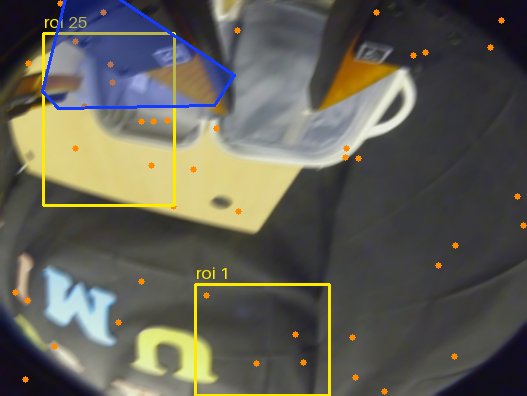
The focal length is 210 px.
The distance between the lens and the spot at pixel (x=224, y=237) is 89.7 centimeters.
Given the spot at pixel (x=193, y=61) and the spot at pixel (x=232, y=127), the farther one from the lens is the spot at pixel (x=232, y=127).
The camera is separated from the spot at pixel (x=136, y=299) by 62.5 centimeters.
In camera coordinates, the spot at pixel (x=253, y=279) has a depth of 85.9 centimeters.
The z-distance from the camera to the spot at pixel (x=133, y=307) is 60.0 centimeters.
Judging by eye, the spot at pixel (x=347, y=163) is 105.1 centimeters from the camera.
